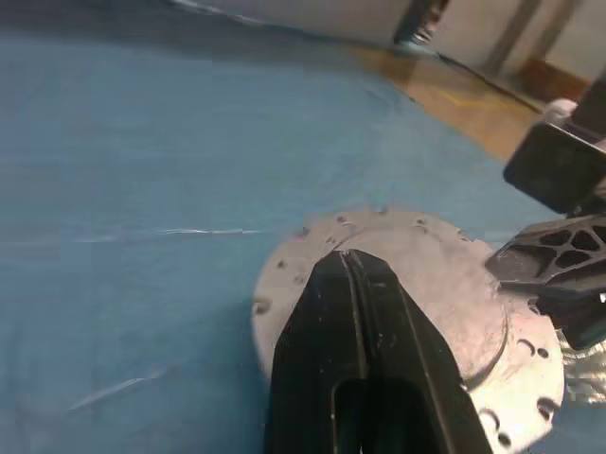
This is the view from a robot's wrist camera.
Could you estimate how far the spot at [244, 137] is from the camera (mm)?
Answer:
277 millimeters
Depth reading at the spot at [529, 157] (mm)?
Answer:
177 millimeters
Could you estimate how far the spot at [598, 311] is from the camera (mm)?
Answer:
123 millimeters
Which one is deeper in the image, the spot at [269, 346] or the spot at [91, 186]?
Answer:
the spot at [91, 186]
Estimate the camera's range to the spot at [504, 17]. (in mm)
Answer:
830 millimeters
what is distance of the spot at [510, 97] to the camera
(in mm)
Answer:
735 millimeters
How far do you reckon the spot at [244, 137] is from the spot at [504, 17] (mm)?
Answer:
851 millimeters
